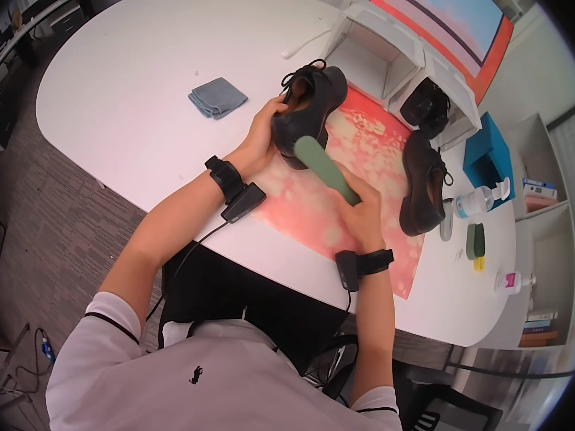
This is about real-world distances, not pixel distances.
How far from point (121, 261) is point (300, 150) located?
0.917 feet

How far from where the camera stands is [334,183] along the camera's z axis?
32.4 centimetres

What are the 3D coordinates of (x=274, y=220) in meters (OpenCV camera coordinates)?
(-0.021, 0.009, 0.367)

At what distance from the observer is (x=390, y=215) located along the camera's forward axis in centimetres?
43.5

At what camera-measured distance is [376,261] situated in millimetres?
339

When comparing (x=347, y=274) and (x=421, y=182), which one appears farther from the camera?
(x=421, y=182)

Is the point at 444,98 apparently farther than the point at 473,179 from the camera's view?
No

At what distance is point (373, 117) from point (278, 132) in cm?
33.5

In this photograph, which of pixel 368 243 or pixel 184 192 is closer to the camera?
pixel 184 192

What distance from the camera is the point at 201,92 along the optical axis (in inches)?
14.68

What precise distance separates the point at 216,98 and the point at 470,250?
76.6cm

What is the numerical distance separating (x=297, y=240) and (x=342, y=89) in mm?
300

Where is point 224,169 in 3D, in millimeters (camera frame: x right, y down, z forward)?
(-90, -66, 303)

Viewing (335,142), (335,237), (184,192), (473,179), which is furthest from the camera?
(473,179)

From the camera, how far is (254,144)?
31.5cm

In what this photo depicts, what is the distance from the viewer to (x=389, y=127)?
505mm

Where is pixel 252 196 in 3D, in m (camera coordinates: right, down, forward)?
(-0.052, -0.029, 0.327)

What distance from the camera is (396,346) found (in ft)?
3.419

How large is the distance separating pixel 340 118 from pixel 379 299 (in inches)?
15.14

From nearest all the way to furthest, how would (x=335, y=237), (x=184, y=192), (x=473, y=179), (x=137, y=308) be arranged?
(x=137, y=308) → (x=184, y=192) → (x=335, y=237) → (x=473, y=179)

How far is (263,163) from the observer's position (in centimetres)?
35.0

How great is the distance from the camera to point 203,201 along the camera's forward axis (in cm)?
29.5

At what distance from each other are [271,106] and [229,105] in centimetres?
12.7
